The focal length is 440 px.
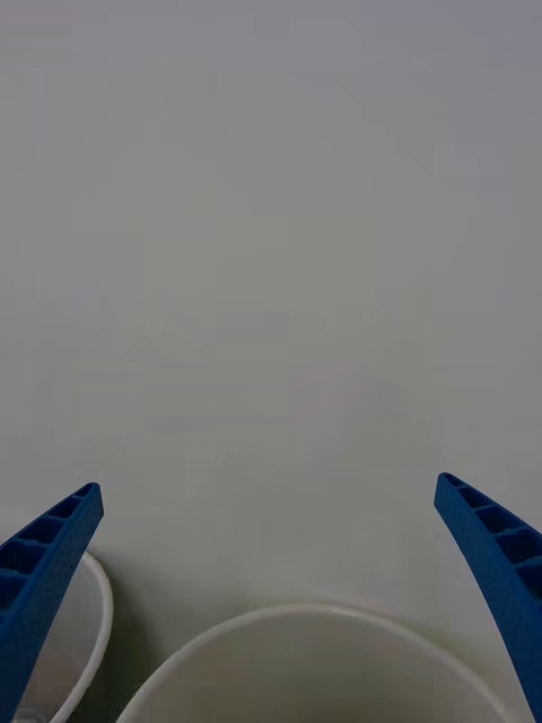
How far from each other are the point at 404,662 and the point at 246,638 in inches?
3.76

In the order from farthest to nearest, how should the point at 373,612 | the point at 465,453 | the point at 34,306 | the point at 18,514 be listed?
1. the point at 18,514
2. the point at 34,306
3. the point at 373,612
4. the point at 465,453

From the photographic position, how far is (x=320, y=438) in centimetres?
27.6

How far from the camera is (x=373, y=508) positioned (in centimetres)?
27.0

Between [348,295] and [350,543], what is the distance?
0.154 metres

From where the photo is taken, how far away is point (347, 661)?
0.889 feet

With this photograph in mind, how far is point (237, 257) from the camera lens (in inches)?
11.21

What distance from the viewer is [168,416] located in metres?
0.302

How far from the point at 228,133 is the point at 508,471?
0.874 feet

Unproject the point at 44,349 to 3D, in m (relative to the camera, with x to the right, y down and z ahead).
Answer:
(-0.167, -0.010, 0.327)

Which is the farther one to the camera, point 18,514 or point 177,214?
point 18,514

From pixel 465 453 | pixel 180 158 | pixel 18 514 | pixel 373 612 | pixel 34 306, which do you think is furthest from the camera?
pixel 18 514

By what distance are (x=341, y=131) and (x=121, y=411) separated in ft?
0.764

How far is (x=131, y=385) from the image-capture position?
30.9 centimetres

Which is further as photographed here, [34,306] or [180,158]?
[34,306]

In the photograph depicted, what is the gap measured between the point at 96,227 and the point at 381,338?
216 millimetres

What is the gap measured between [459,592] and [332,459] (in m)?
0.108

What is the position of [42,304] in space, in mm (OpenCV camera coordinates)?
(-168, -43, 325)

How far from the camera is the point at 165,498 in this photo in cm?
30.9

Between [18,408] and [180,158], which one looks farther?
[18,408]

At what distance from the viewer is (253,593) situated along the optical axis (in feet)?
0.998

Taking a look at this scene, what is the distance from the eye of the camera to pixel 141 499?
0.316m

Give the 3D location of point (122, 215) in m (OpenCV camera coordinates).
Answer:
(-0.104, -0.105, 0.314)
